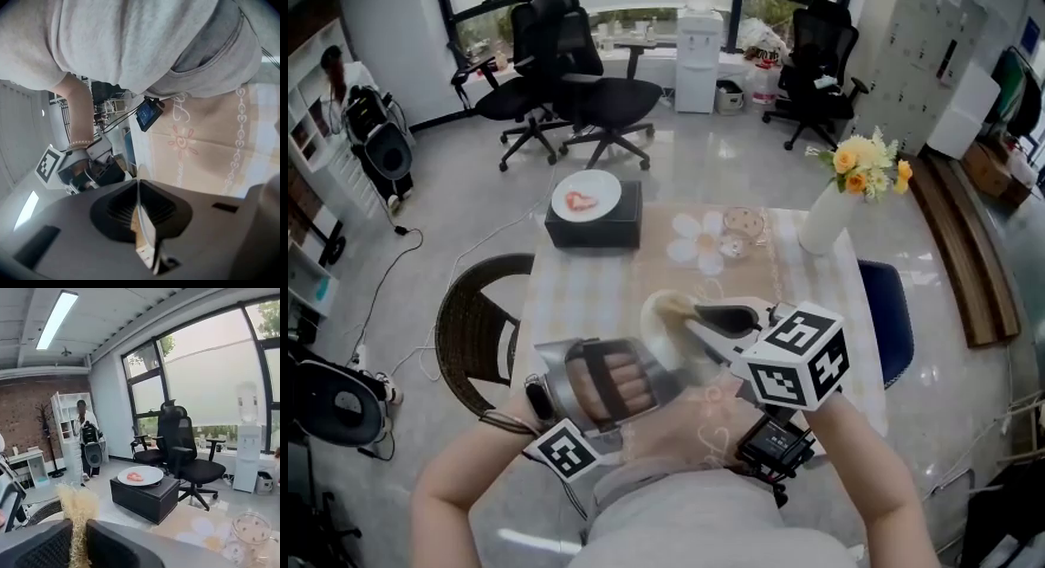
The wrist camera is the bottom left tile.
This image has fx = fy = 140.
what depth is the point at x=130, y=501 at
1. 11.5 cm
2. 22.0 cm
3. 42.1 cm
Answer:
3
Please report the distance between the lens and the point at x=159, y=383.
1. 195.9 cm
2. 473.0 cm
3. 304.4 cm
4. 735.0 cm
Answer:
3
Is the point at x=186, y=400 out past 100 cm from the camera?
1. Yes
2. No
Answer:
1
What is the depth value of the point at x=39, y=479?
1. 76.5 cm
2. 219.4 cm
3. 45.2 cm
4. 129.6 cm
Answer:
2
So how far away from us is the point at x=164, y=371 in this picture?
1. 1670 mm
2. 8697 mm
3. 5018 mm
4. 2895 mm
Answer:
4
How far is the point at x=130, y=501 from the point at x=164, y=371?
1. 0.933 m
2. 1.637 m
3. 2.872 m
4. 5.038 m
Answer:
3
